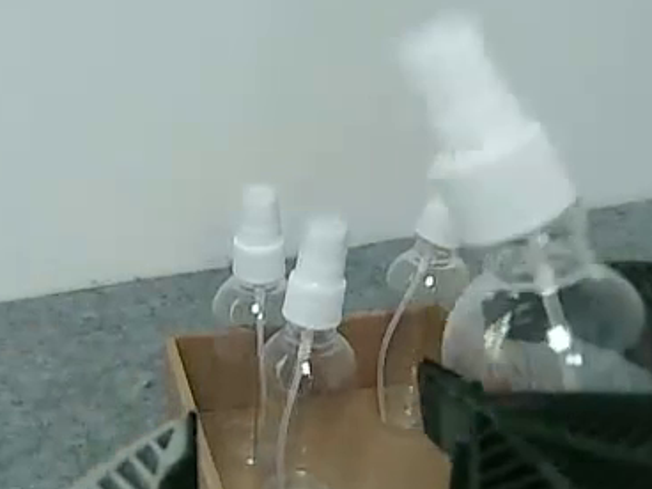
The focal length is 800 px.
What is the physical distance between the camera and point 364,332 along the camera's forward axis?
43.4 cm

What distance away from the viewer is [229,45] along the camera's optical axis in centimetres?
49.9

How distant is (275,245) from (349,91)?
22.2 cm

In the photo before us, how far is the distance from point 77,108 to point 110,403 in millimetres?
180

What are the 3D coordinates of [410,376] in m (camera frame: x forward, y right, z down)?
(0.433, 0.046, 0.072)

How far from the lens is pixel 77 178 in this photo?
498 mm

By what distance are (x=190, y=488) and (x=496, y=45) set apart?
0.50m

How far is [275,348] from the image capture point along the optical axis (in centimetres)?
33.9

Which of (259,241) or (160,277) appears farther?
(160,277)

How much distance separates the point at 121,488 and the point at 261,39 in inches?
17.01

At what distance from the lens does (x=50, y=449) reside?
0.39 metres

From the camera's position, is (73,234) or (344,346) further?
(73,234)

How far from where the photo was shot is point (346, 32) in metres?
0.52

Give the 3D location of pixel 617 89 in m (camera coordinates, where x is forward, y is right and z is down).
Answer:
(0.627, 0.219, -0.116)

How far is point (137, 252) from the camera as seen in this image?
537 millimetres

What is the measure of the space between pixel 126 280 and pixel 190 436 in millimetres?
441

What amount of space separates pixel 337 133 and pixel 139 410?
239 millimetres

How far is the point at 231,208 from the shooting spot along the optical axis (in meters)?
0.55

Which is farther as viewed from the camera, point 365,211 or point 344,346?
point 365,211

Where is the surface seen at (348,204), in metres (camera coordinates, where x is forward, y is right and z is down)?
(0.585, 0.016, -0.029)

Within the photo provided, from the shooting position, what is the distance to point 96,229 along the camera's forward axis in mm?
519
